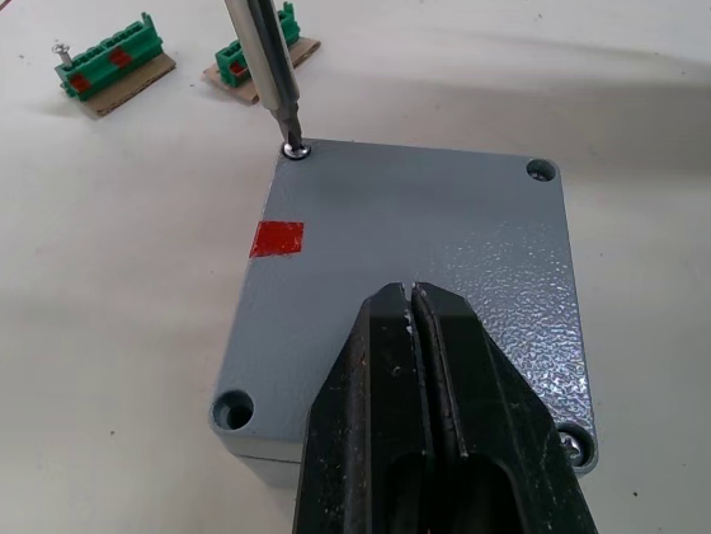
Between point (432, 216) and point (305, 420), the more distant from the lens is point (432, 216).
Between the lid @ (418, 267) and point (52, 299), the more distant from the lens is point (52, 299).
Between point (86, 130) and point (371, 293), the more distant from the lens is point (86, 130).
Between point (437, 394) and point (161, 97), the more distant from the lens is point (161, 97).
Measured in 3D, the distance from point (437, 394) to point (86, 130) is 0.203 meters.
